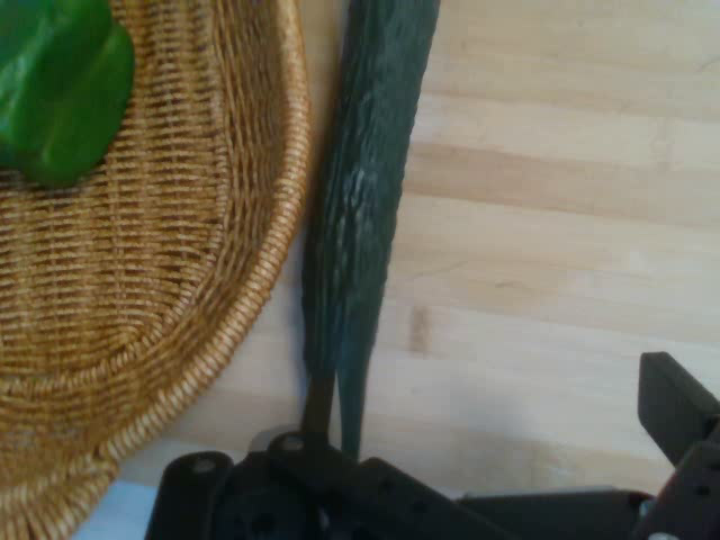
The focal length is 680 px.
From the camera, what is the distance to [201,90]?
12.11 inches

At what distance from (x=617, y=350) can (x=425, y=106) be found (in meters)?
0.13

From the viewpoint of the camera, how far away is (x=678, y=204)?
11.35 inches

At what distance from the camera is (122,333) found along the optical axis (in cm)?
28.9

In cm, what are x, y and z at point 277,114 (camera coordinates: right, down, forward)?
(-3.4, -6.3, 27.6)

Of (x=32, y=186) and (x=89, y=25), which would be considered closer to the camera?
(x=89, y=25)

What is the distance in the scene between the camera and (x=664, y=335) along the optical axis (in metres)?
0.28

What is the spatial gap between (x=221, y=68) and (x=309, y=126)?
98 mm

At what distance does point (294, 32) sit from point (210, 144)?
0.08m

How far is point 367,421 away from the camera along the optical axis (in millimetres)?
278

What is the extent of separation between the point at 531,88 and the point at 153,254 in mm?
181

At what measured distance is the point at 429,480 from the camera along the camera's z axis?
27.3cm

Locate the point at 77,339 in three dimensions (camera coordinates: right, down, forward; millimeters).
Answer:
(-120, 30, 290)

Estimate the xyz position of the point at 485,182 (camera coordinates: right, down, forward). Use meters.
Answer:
(0.054, -0.037, 0.295)

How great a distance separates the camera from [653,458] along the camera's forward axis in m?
0.27

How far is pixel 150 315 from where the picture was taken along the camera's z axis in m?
0.29

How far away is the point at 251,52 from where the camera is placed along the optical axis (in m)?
0.30

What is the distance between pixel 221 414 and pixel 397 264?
97 mm

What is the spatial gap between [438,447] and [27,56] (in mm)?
214

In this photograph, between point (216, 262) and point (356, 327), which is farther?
point (216, 262)

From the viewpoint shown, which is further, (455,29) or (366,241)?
(455,29)
